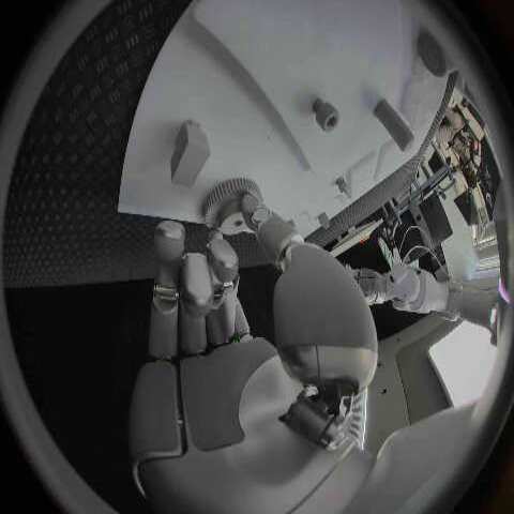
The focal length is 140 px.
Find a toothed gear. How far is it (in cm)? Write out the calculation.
Location: (230, 190)
Endpoints: (204, 213), (255, 183)
Apparent span = sqrt((255 - 204)**2 + (213 - 183)**2) = 59 px
Real span ~ 5.1 cm
Distance from the camera = focal length * real span / apparent span = 140 * 5.1 / 59 = 12.1 cm
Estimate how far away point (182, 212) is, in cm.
12.2
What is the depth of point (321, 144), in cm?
9.9
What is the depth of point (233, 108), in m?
0.067
